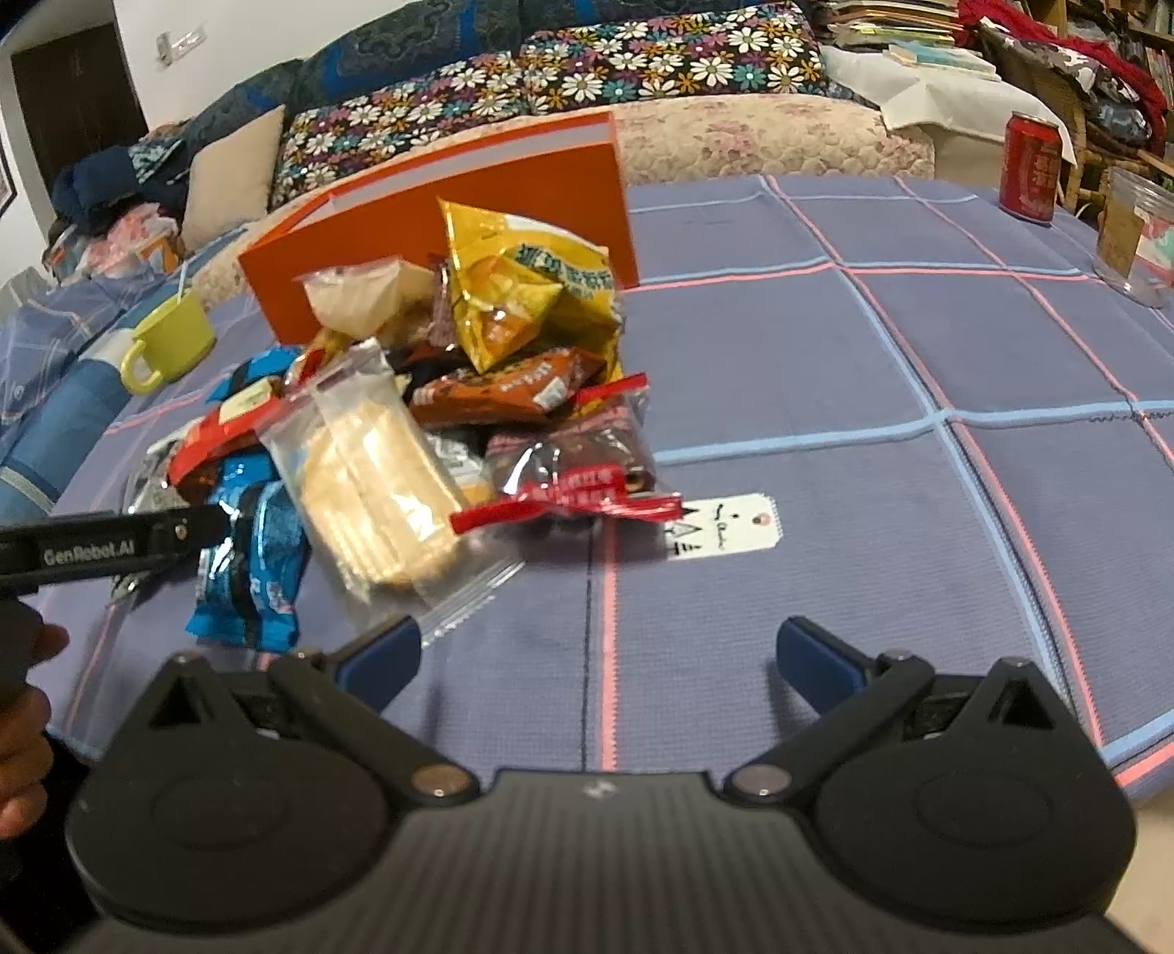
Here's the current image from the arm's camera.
Which has more distance from the camera: the white tag at (723, 525) or the red can? Tell me briefly.
Farther: the red can
wondering how long the white tag at (723, 525) is
Give it in millimetres. Tell me briefly.
43 mm.
